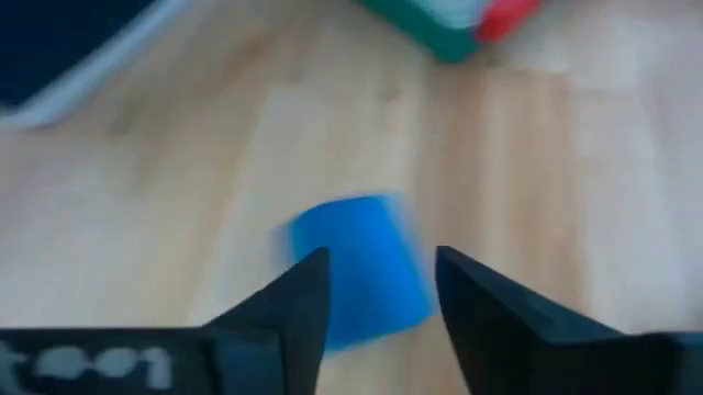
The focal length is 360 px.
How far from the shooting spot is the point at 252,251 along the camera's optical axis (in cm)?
17.7

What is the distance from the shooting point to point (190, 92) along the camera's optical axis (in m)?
0.224

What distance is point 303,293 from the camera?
7.4 cm

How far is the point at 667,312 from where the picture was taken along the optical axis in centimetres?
15.3

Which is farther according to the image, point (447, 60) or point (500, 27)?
point (447, 60)

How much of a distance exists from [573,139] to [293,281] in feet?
0.597

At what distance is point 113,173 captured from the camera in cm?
20.2

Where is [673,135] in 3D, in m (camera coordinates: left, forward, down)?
(-0.173, 0.190, -0.036)

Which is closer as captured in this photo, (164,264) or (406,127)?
(164,264)

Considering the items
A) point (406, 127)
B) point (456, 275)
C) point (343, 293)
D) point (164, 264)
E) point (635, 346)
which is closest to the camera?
point (635, 346)

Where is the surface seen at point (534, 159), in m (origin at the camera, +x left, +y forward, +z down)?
(-0.096, 0.189, -0.022)

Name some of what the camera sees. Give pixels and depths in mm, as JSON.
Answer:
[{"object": "blue cube", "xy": [357, 272], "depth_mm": 128}]

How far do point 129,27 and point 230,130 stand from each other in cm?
9.9

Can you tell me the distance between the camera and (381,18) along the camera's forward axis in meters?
0.238

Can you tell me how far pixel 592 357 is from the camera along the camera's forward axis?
0.151ft

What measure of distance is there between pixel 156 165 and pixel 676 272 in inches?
10.58

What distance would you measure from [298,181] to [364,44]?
10.7 centimetres

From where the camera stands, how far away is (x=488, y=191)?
0.183m
